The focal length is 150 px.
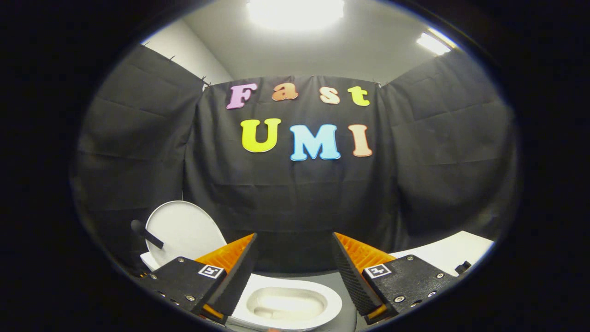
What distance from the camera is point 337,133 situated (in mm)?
1133

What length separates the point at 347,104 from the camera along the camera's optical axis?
1.20 meters

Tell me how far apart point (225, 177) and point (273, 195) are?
392 millimetres

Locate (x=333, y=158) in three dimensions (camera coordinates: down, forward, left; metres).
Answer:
(-0.117, 1.093, -0.252)

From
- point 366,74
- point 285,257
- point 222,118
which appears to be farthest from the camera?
point 366,74

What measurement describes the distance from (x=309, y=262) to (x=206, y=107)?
178.3 cm

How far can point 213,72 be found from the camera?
1.90 metres

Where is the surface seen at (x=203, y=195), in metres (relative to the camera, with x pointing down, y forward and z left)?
(0.204, 0.988, 0.735)

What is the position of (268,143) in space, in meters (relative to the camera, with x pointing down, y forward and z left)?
(-0.251, 1.108, 0.230)

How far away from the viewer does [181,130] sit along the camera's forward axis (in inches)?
36.98

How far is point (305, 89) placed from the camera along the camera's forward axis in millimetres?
1239

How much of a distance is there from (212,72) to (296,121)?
2458 mm

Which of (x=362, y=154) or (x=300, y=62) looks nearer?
(x=362, y=154)

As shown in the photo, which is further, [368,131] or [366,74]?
[366,74]

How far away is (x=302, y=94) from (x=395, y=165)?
107.1 centimetres

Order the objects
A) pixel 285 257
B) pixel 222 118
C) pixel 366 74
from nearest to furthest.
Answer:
pixel 285 257 < pixel 222 118 < pixel 366 74

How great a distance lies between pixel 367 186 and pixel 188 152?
1.46m

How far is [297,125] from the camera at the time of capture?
3.746ft

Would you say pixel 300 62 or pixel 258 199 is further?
pixel 300 62

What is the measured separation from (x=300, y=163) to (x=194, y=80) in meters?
1.52

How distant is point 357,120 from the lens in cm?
116.0

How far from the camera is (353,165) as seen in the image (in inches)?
43.09

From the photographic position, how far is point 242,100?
47.97 inches
